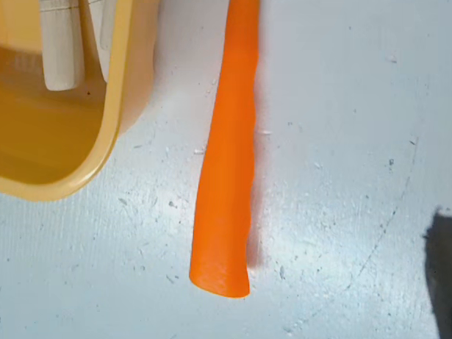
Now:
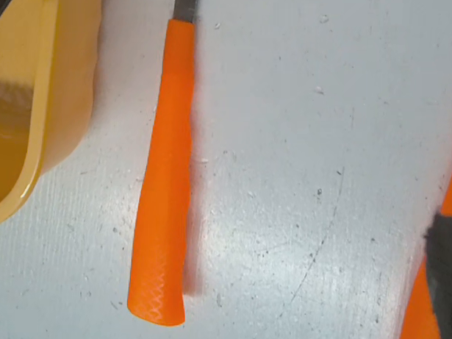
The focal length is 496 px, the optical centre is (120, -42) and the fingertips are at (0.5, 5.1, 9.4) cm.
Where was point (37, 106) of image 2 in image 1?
[113, 79]
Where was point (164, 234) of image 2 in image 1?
[227, 207]
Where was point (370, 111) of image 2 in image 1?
[447, 79]
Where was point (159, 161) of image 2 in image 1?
[221, 134]
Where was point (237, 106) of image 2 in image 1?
[303, 77]
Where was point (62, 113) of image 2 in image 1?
[130, 84]
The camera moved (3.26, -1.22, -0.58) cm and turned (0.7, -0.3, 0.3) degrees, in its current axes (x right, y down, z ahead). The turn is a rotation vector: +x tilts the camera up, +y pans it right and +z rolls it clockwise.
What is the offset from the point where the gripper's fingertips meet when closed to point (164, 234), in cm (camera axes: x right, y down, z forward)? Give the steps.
Match in image 1: (227, 207)
Lens distortion: small
With the camera's turn undone = (227, 207) rotated by (-0.7, 0.3, -0.3) degrees = (232, 214)
Shift in x = 232 − 164 = 68 px
Pixels from centre = 232 − 120 = 112 px
Depth = (focal length × move right − pixels from centre × move ahead) ÷ shift = (496 × 3.26 − 112 × (-0.58)) ÷ 68 = (1616.96 − (-64.96)) ÷ 68 = 1681.92 ÷ 68 = 24.7 cm
Right of the camera ≈ 2.2 cm
Down from the camera ≈ 12.9 cm
From the fingertips = (right, down, depth) − fingertips = (2.2, 12.9, 24.7) − (0.5, 5.1, 9.4) = (1.7, 7.8, 15.3) cm
Would the fingertips close on that exact spot? no
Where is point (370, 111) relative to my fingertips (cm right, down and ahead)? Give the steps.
Match in image 1: (447, 79)
Lens distortion: small
With the camera's turn undone = (447, 79) rotated by (-0.7, 0.3, -0.3) degrees = (452, 84)
Shift in x = 452 − 370 = 82 px
Pixels from centre = 452 − 120 = 332 px
Depth = (focal length × move right − pixels from centre × move ahead) ÷ shift = (496 × 3.26 − 332 × (-0.58)) ÷ 82 = (1616.96 − (-192.56)) ÷ 82 = 1809.52 ÷ 82 = 22.1 cm
Right of the camera ≈ 11.1 cm
Down from the camera ≈ 6.4 cm
From the fingertips = (right, down, depth) − fingertips = (11.1, 6.4, 22.1) − (0.5, 5.1, 9.4) = (10.6, 1.3, 12.7) cm
Would the fingertips close on that exact spot? no
